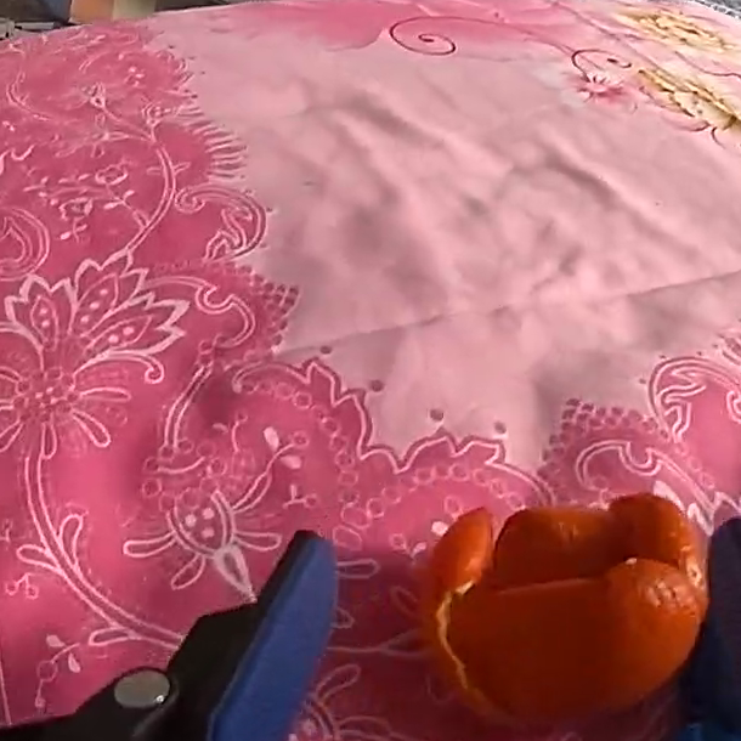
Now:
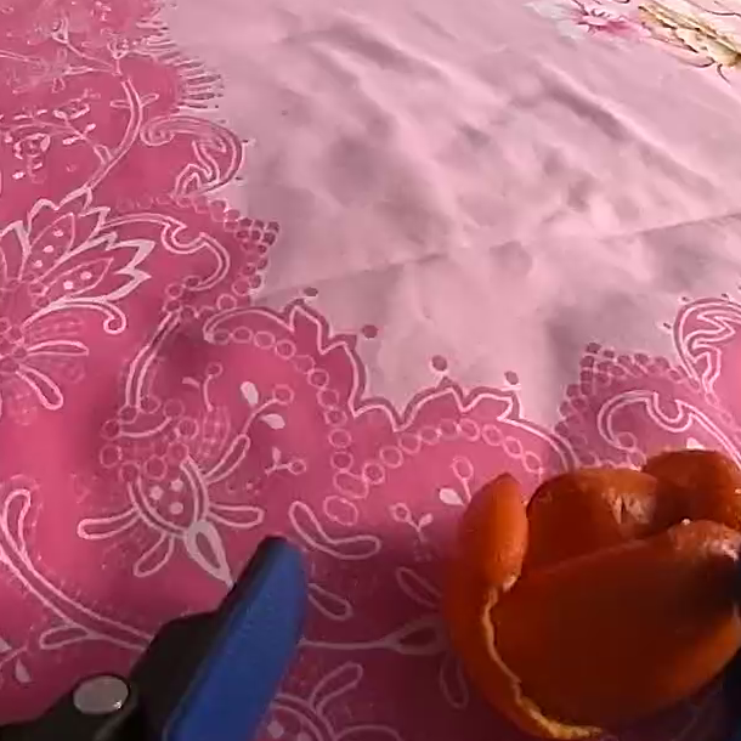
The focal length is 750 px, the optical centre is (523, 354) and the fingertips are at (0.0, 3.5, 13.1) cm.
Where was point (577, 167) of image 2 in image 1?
[569, 234]
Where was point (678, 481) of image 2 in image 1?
[628, 524]
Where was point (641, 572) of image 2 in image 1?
[590, 600]
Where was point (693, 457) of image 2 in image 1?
[644, 502]
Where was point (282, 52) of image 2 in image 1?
[302, 123]
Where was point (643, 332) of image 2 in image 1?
[620, 388]
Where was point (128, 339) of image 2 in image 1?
[166, 388]
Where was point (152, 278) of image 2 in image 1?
[187, 335]
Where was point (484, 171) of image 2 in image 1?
[482, 240]
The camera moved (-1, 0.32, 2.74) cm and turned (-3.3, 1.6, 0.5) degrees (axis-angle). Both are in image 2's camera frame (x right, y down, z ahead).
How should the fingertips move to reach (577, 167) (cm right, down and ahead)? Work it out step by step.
In image 1: (569, 234)
Lens distortion: small
Without the rotation = (569, 234) rotated by (3.3, -1.6, -0.5) degrees = (547, 189)
Shift in x = 547 − 577 = -30 px
Pixels from centre = 547 − 523 = 24 px
Depth = (focal length × move right − pixels from centre × move ahead) ÷ shift = (750 × (-1) − 24 × 2.74) ÷ (-30) = (-750 − 65.76) ÷ (-30) = -815.76 ÷ (-30) = 27.2 cm
Right of the camera ≈ 2.0 cm
Down from the camera ≈ -7.0 cm
Offset = (right, down, depth) − fingertips = (2.0, -7.0, 27.2) − (0.0, 3.5, 13.1) = (2.0, -10.5, 14.1) cm
Would closing now pinch that exact spot? no
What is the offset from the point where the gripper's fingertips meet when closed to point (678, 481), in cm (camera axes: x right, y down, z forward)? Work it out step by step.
In image 1: (628, 524)
Lens distortion: small
Without the rotation = (628, 524) rotated by (3.3, -1.6, -0.5) degrees = (607, 478)
Shift in x = 607 − 678 = -71 px
Pixels from centre = 607 − 523 = 84 px
Depth = (focal length × move right − pixels from centre × move ahead) ÷ shift = (750 × (-1) − 84 × 2.74) ÷ (-71) = (-750 − 230.16) ÷ (-71) = -980.16 ÷ (-71) = 13.8 cm
Right of the camera = (x − centre x) × depth ÷ focal length = (678 − 523) × 13.8 ÷ 750 = 2.9 cm
Down from the camera = (y − centre y) × depth ÷ focal length = (481 − 354) × 13.8 ÷ 750 = 2.3 cm
Offset = (right, down, depth) − fingertips = (2.9, 2.3, 13.8) − (0.0, 3.5, 13.1) = (2.9, -1.2, 0.7) cm
Would closing now pinch that exact spot? maybe
